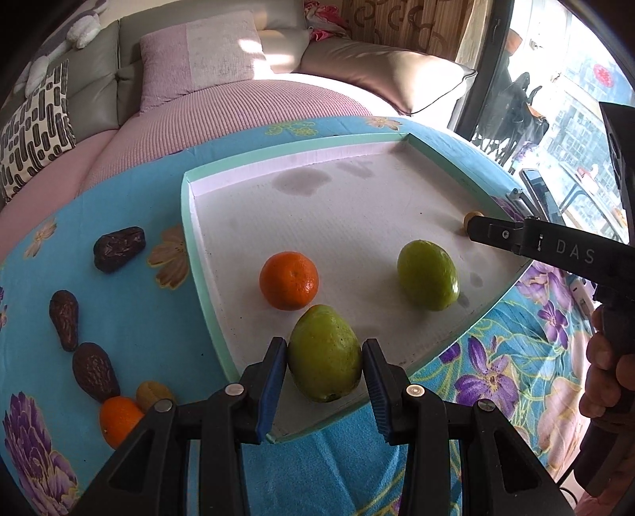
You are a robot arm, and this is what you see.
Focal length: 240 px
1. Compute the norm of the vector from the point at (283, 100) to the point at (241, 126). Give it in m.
Approximately 0.128 m
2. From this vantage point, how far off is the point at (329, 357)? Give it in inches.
Approximately 4.0 in
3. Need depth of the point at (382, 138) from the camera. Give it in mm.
Approximately 270 mm
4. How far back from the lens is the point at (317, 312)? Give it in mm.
Approximately 121 mm
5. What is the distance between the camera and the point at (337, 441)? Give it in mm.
Approximately 116 mm
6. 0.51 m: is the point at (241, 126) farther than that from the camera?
No
